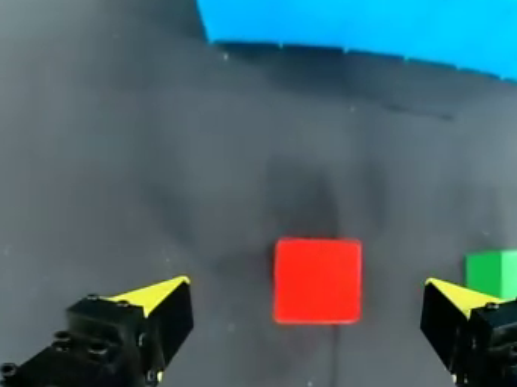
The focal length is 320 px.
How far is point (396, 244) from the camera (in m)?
0.140
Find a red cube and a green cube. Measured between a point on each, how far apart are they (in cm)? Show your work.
Red cube: at (319, 281), depth ≈ 10.5 cm
Green cube: at (505, 275), depth ≈ 11.2 cm
Offset in the image plane ≈ 8.1 cm
Depth offset = 11.2 − 10.5 = 0.7 cm
Straight-line distance = √(offset in the image plane² + depth offset²) = √(8.1² + 0.7²) = 8.1 cm
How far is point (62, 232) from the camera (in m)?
0.121
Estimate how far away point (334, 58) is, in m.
0.161
